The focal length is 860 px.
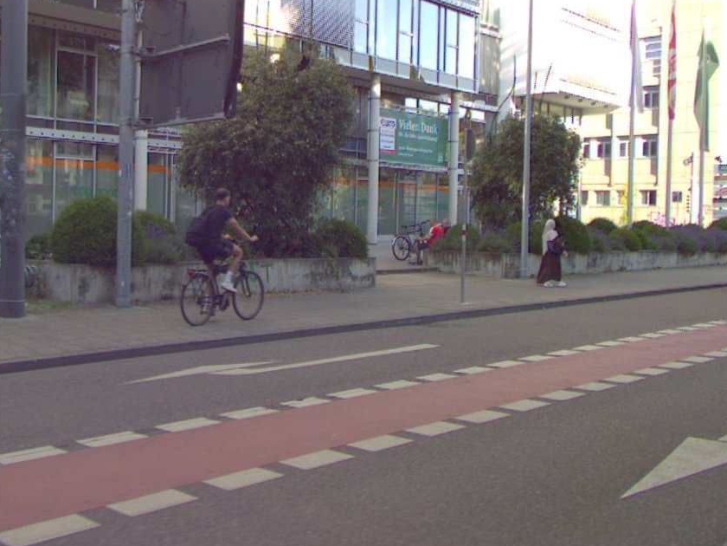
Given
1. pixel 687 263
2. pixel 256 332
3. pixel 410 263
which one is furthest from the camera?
pixel 687 263

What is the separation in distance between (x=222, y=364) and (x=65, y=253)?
485 centimetres

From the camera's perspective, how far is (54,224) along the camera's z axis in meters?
13.1

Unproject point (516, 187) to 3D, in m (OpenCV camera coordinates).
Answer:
(4.16, -2.33, 25.57)

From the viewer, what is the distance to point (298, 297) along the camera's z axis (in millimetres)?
15369

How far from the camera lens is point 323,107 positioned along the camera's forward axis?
16.2 meters

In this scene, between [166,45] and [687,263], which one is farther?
[687,263]

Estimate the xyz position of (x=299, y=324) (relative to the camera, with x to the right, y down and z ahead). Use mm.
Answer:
(-936, 709, 12414)

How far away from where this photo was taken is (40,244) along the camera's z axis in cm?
1379

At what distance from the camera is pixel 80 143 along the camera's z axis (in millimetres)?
23993

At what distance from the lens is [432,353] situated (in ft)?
35.2

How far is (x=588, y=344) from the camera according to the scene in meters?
12.0

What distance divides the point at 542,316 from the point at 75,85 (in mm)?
19814

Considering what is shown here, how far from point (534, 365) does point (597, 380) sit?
2.94 ft

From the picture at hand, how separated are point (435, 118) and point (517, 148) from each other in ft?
37.3

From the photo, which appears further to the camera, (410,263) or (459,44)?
(459,44)

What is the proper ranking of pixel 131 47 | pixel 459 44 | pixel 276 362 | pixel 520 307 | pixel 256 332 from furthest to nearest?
pixel 459 44
pixel 520 307
pixel 131 47
pixel 256 332
pixel 276 362

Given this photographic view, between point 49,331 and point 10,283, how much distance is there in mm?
1347

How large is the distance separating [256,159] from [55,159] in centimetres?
934

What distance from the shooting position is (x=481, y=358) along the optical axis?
415 inches

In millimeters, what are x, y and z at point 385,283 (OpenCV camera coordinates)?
(403, 217, 18574)

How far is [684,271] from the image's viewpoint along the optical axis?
27.7 metres

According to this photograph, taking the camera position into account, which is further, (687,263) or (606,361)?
(687,263)
